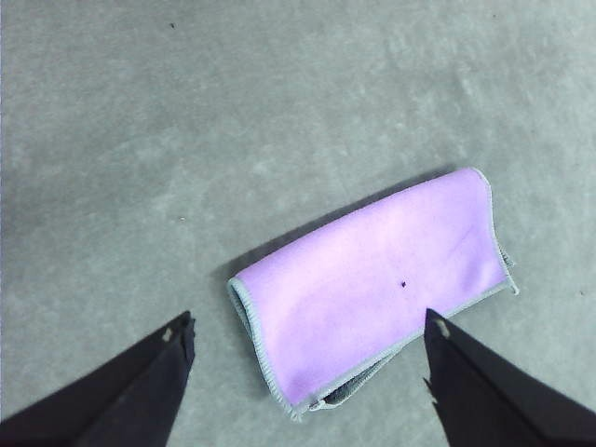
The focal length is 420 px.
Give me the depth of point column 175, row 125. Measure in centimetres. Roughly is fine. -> The camera is separated from point column 175, row 125 by 29 centimetres.
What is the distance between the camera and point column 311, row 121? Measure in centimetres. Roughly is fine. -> Along the camera's viewing axis, point column 311, row 121 is 34 centimetres out.
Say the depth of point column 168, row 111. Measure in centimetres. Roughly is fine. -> From the lens, point column 168, row 111 is about 28 centimetres away.
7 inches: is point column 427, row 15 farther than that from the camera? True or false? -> True.
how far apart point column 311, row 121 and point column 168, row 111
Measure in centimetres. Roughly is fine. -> Measured in 3D, the distance from point column 311, row 121 to point column 168, row 111 is 11 centimetres.
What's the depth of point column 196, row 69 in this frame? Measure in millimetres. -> Relative to the camera, point column 196, row 69 sits at a depth of 298 millimetres.
